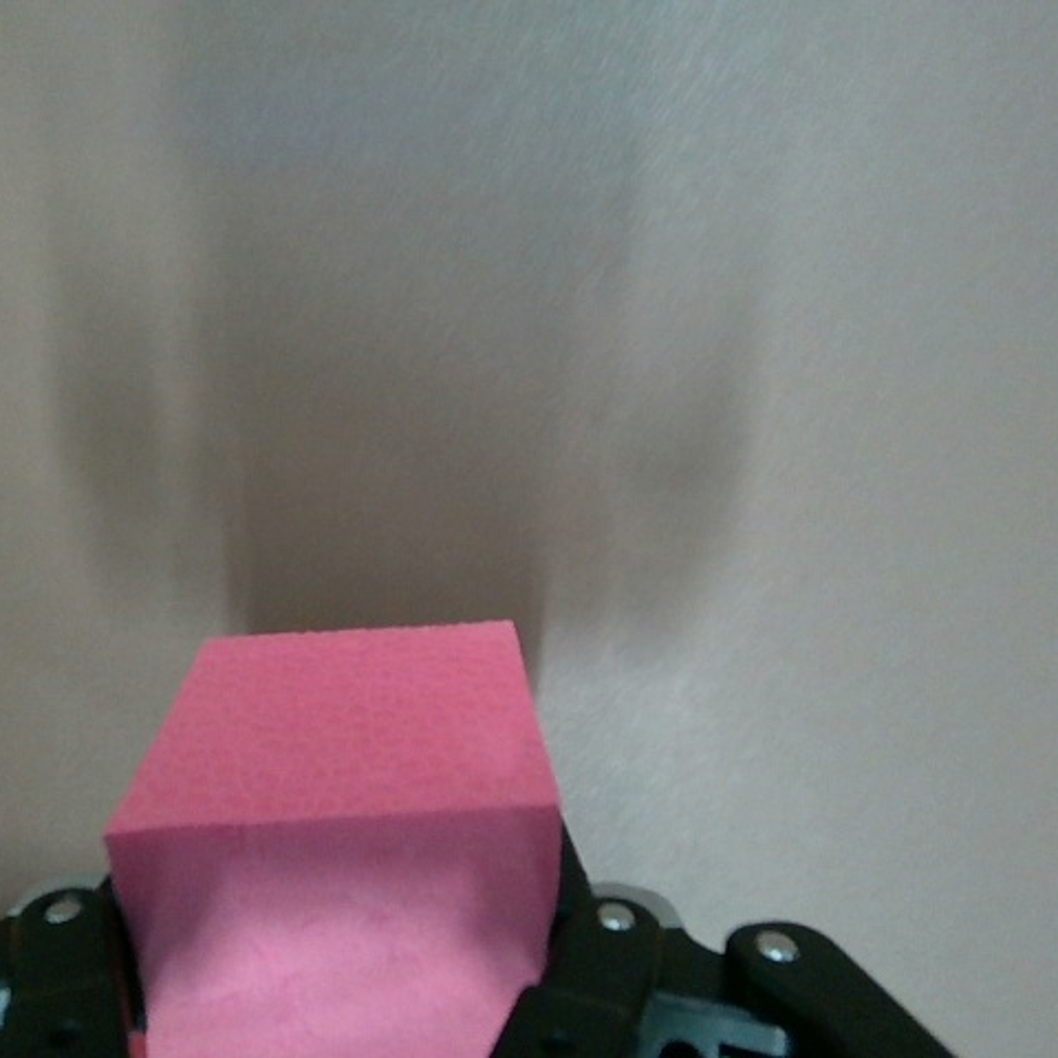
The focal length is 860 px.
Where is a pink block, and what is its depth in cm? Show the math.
Location: (333, 836)
Opposite edges: (112, 861), (559, 835)
Size in pixels = √((559 − 112)² + (861 − 835)²) = 448 px
True size ≈ 5.9 cm
Distance = focal length × true size ÷ size in pixels = 860 × 5.9 ÷ 448 = 11.3 cm
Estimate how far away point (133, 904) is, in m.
0.116
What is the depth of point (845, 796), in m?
0.184
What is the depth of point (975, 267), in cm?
15.9
